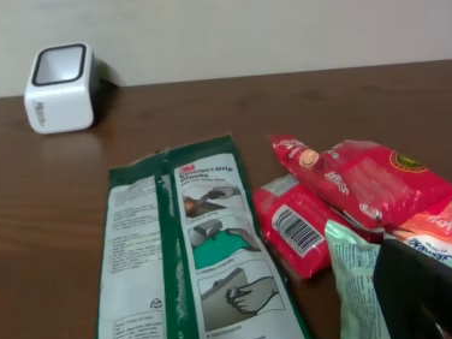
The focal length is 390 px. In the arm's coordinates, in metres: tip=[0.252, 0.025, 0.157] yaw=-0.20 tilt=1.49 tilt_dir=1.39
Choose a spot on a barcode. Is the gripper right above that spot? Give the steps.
Barcode: at (298, 233)
Going straight down, the gripper lands: below the image
Offset right in the image ≈ 0.069 m
Offset up in the image ≈ 0.146 m
Image right, in the arm's axes = (cos(yaw), sin(yaw)) = (cos(-0.20), sin(-0.20)) = (0.980, -0.199)
Image up, in the arm's axes = (-sin(yaw), cos(yaw)) = (0.199, 0.980)
Move = offset right * image right + offset up * image up = 0.069 * (0.980, -0.199) + 0.146 * (0.199, 0.980) = (0.097, 0.129) m
New position = tip + move = (0.252, 0.025) + (0.097, 0.129) = (0.349, 0.154) m
Length of the move = sqrt(0.097^2 + 0.129^2) = 0.161 m
Lined up (within 0.02 m)? 0.161 >= 0.02, so no
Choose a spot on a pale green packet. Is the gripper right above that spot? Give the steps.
Pale green packet: at (362, 253)
Going straight down, the gripper lands: below the image
Offset right in the image ≈ 0.099 m
Offset up in the image ≈ 0.110 m
Image right, in the arm's axes = (cos(yaw), sin(yaw)) = (cos(-0.20), sin(-0.20)) = (0.980, -0.199)
Image up, in the arm's axes = (-sin(yaw), cos(yaw)) = (0.199, 0.980)
Move = offset right * image right + offset up * image up = 0.099 * (0.980, -0.199) + 0.110 * (0.199, 0.980) = (0.119, 0.088) m
New position = tip + move = (0.252, 0.025) + (0.119, 0.088) = (0.371, 0.113) m
Length of the move = sqrt(0.119^2 + 0.088^2) = 0.148 m
Lined up (within 0.02 m)? 0.148 >= 0.02, so no
